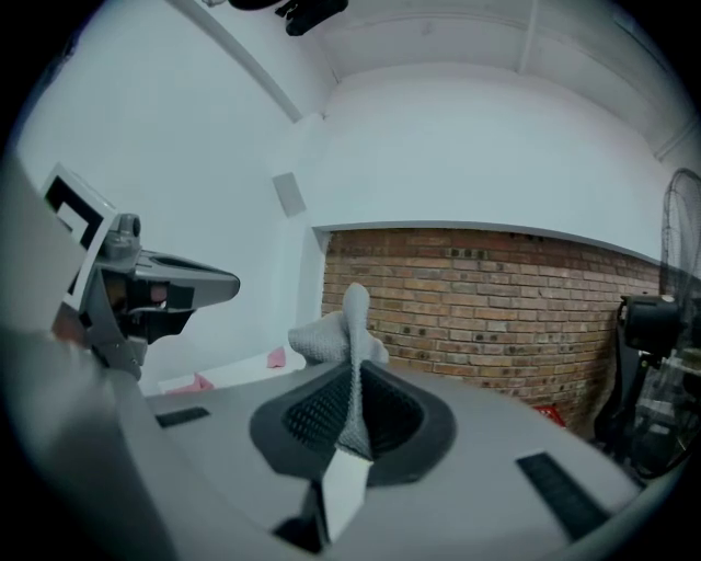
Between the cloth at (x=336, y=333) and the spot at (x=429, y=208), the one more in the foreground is the cloth at (x=336, y=333).
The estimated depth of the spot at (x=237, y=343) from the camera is 63.1 centimeters.
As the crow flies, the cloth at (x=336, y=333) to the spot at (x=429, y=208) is 74.1 centimeters.
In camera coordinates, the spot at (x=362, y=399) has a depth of 9.5 centimeters.
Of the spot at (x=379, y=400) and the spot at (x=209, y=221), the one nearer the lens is the spot at (x=379, y=400).
